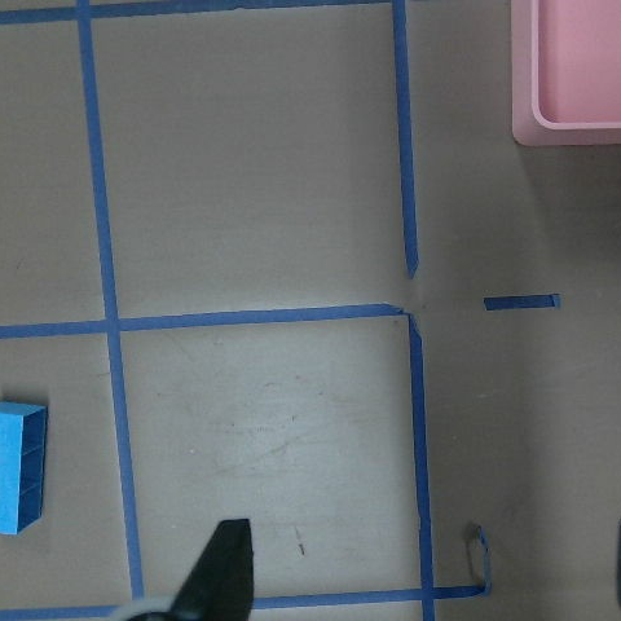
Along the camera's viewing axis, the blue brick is 452 mm out.
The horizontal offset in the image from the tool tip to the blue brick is 303 mm to the left.
